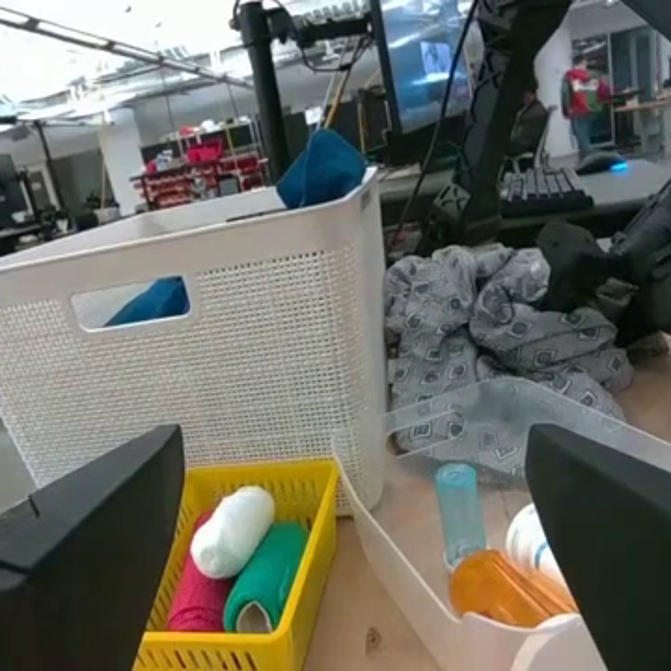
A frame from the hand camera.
How should I move — left/right, up/down — so the gripper aims at the orange pack at (504, 588)?
[a] left by 8 cm, up by 14 cm
[b] right by 8 cm, up by 14 cm
[c] right by 8 cm, down by 14 cm
[d] left by 8 cm, down by 14 cm
[c] right by 8 cm, down by 14 cm
What's the forward offset of the orange pack at (504, 588) from the fingertips along the tool axis?
[a] 12 cm
[b] 18 cm
[c] 27 cm
[d] 39 cm
[a] 12 cm
